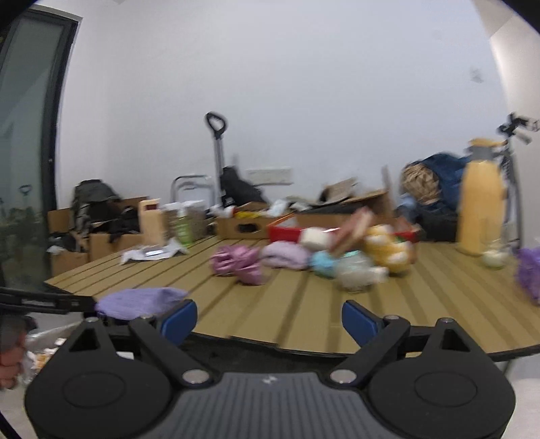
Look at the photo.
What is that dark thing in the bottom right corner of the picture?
It looks like one of the gripper's black fingers or jaws.
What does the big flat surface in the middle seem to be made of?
Wood, or something wood-look
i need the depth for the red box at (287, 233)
Roughly 554 millimeters from the viewpoint.
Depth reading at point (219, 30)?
Somewhere near 1163 millimeters.
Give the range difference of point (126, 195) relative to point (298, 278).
It's 1165 millimeters farther away.
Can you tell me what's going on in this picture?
A gripper camera looks across a large wooden surface scattered with crumpled cloths and other items, with more clutter along the far side and plain white walls behind.
